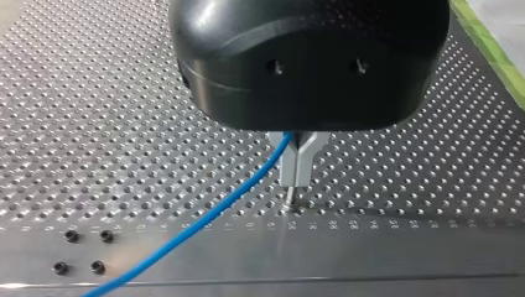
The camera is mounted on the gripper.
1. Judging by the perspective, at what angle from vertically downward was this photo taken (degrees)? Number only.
45
